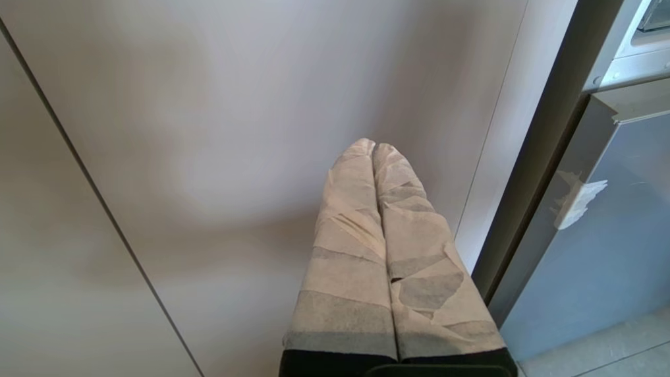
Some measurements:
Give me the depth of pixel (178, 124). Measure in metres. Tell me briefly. Pixel (178, 124) is at a depth of 0.393 meters.
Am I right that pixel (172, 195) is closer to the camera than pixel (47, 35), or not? no
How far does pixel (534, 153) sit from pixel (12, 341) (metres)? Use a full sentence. The real-world distance between pixel (12, 341) and pixel (534, 153) is approximately 0.734 meters.
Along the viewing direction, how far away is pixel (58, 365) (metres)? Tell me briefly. The camera sees pixel (58, 365) at a depth of 0.604 meters.
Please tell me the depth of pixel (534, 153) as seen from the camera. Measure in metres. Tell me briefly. The picture puts pixel (534, 153) at a depth of 0.622 meters.
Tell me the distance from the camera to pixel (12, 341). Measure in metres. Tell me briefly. The camera is separated from pixel (12, 341) by 0.530 meters.
